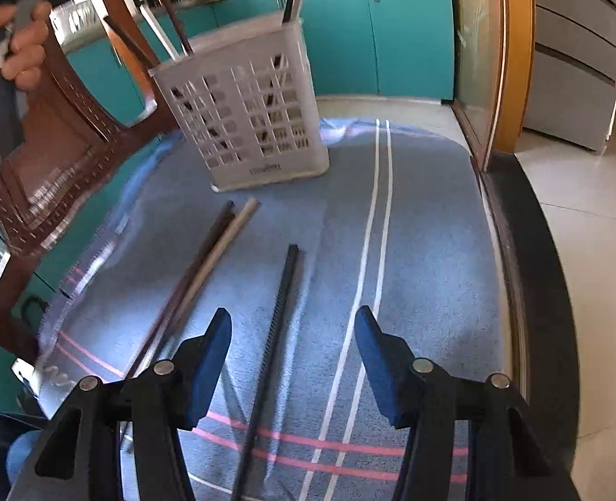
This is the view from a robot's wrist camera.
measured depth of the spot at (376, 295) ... 180 millimeters.
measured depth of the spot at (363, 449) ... 119 millimeters.
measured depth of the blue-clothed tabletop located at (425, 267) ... 182 millimeters.
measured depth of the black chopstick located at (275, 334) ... 177 millimeters.
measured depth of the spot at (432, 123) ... 1159 millimeters.
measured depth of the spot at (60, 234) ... 217 millimeters.
